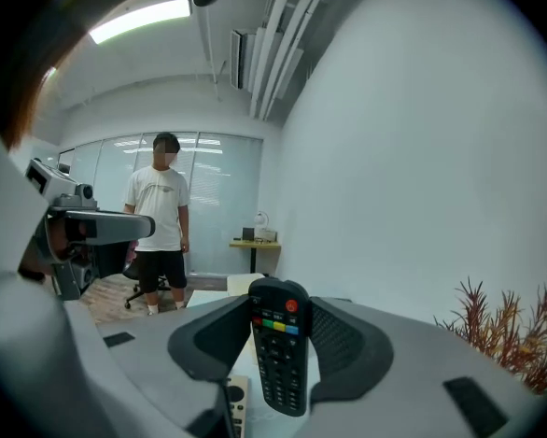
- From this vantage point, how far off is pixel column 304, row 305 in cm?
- 8 cm
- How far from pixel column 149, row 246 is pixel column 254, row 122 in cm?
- 233 cm
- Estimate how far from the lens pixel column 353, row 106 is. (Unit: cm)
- 58 cm
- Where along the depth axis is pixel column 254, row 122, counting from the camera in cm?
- 218 cm
